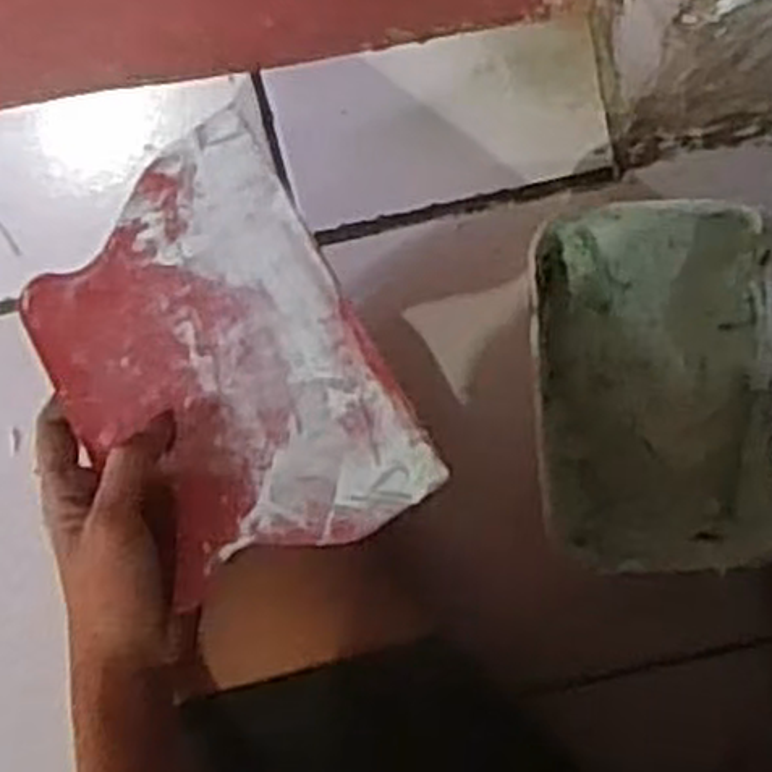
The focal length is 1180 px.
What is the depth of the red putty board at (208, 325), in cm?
54.9
